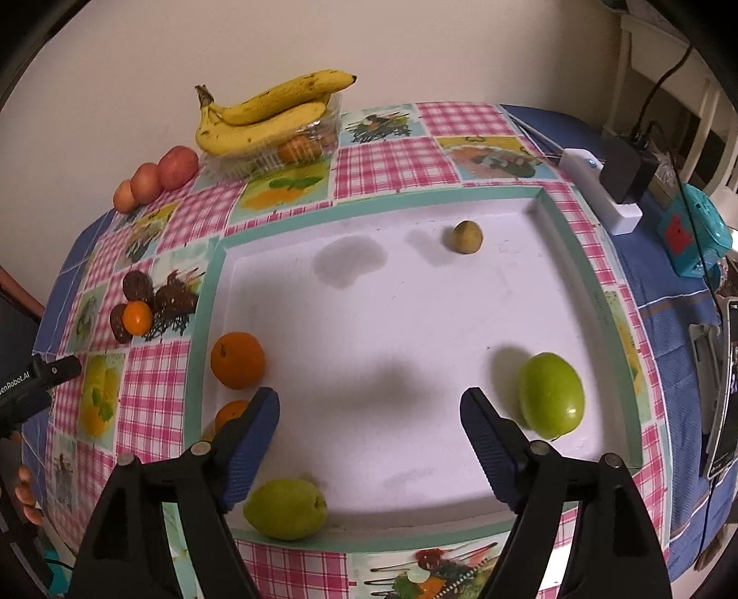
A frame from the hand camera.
If you stretched a string from the point at [144, 309] straight to the tray at [205, 323], how long would it be? Use cm. Digits only.
10.3
Does the tray at [205, 323] fall at a range of less than 10 cm from the camera?
no
Guess how far the point at [240, 517] is from the lens. Use cm. Digits only.
14.5
Looking at this photo, what's the depth of the point at [518, 214]? Use cm. Digits only.
21.4
Tell me if the point at [144, 309] is beyond 17 cm from the camera.
yes
From the camera's point of view, is the point at [441, 266] more than 9 cm away?
yes
